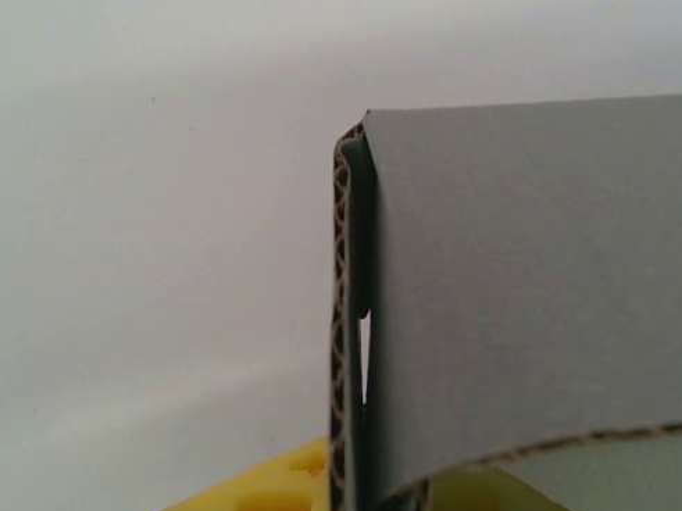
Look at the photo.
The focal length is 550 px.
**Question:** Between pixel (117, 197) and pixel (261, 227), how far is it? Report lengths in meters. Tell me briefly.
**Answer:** I'd say 0.067 metres.

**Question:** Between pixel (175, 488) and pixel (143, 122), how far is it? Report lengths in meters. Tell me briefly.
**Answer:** I'd say 0.163 metres.

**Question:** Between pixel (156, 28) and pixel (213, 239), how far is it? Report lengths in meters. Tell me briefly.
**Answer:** I'd say 0.116 metres.

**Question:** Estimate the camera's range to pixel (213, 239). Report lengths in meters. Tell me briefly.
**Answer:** 0.244 metres or so.

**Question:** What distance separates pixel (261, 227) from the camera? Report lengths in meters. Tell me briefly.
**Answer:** I'd say 0.246 metres.

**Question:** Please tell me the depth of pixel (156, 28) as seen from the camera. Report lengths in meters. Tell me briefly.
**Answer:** It's about 0.275 metres away.

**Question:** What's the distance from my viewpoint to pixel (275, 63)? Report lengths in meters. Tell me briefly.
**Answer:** 0.270 metres from the camera.

